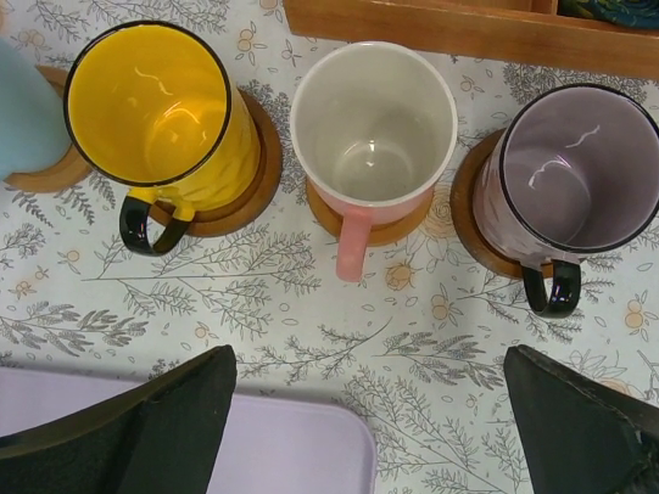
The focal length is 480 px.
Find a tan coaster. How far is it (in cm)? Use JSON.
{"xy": [485, 254], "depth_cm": 32.8}
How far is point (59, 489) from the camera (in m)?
0.067
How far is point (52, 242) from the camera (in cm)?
33.8
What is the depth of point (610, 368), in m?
0.337
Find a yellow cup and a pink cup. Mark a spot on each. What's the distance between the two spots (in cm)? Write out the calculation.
Yellow cup: pixel (157, 116), depth ≈ 31.3 cm
Pink cup: pixel (374, 114), depth ≈ 29.4 cm
Gap in the image plane ≈ 14.4 cm
Depth gap = 31.3 - 29.4 = 1.9 cm
Total distance = √(gap in the image plane² + depth gap²) = √(14.4² + 1.9²) = 14.5 cm
